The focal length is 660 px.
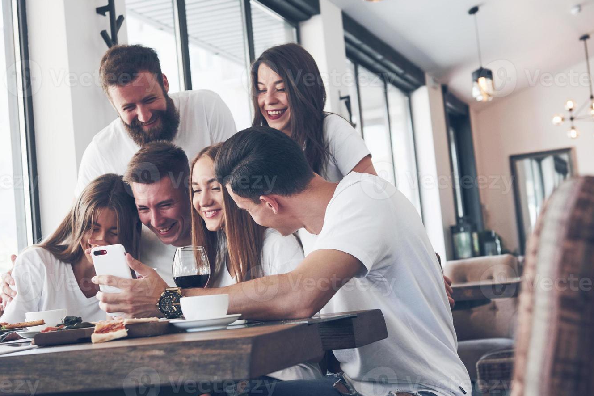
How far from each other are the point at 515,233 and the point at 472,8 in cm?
544

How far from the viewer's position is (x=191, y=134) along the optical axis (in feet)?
9.36

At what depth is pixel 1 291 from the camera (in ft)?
7.33

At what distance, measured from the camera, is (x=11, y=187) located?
3.02 m

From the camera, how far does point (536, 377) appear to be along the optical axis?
534 mm

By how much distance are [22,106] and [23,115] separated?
4cm

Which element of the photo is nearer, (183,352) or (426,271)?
(183,352)

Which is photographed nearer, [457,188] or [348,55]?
[348,55]

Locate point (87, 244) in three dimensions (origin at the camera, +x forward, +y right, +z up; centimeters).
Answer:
(225, -71, -16)

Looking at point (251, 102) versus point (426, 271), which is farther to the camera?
point (251, 102)

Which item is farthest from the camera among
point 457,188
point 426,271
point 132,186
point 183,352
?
point 457,188

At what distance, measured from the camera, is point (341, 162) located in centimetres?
259

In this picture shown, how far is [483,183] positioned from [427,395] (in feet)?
33.9

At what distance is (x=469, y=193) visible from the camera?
10.7m

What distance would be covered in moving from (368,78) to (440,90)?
93.9 inches

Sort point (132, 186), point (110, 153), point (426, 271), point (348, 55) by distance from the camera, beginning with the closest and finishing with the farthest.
1. point (426, 271)
2. point (132, 186)
3. point (110, 153)
4. point (348, 55)

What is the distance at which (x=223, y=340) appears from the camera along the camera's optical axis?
920mm

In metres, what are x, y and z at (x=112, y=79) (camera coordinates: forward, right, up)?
(2.54, -0.71, 0.46)

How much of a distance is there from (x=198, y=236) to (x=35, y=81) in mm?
1542

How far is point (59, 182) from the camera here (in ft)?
10.1

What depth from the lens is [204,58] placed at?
431cm

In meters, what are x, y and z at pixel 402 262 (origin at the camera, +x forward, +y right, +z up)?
(1.48, 0.24, -0.14)

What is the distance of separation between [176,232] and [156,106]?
1.90 ft
